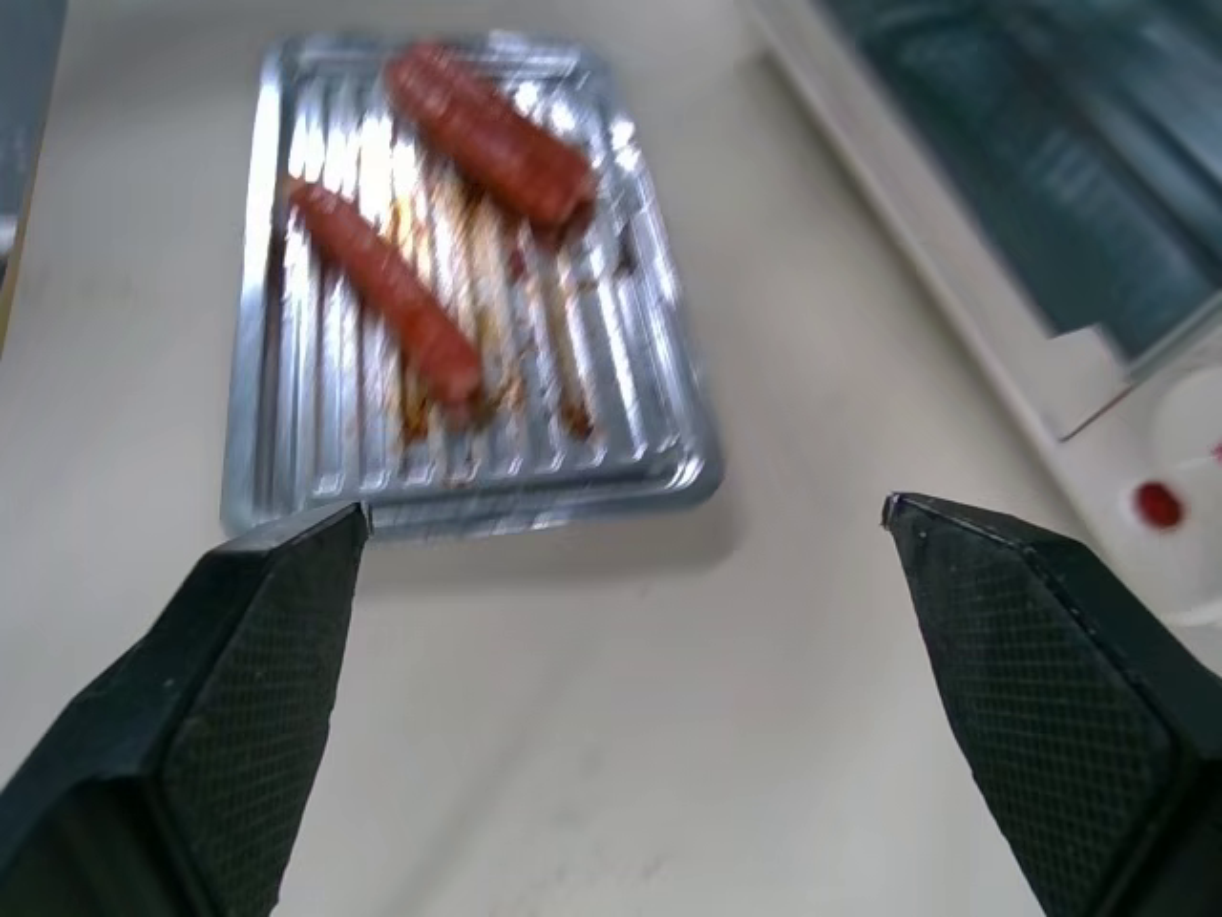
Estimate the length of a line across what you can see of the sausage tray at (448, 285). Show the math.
True span ≈ 14.6 cm
Edges: (240, 290), (677, 281)
Span in the image = √((677 − 240)² + (290 − 281)²) = 437 px
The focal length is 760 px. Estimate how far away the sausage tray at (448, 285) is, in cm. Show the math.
Distance from the camera = focal length × true span / span in the image = 760 × 14.6 / 437 = 25.4 cm
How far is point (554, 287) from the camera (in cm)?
26.3
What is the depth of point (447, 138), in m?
0.277
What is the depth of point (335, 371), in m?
0.232
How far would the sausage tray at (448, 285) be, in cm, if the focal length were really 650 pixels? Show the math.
Distance from the camera = focal length × true span / span in the image = 650 × 14.6 / 437 = 21.7 cm
